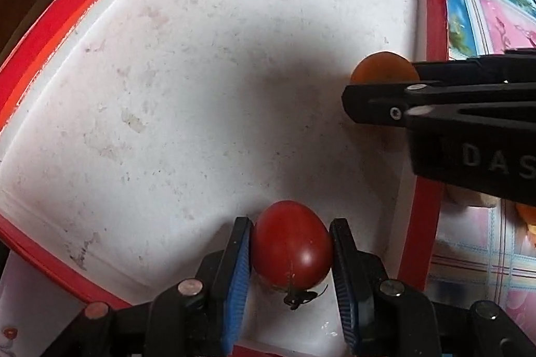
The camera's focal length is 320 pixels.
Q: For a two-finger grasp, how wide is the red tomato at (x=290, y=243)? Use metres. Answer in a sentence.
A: Edge to edge, the red tomato at (x=290, y=243) spans 0.028 m.
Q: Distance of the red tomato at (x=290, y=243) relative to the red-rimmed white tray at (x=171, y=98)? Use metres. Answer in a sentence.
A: The distance of the red-rimmed white tray at (x=171, y=98) from the red tomato at (x=290, y=243) is about 0.087 m.
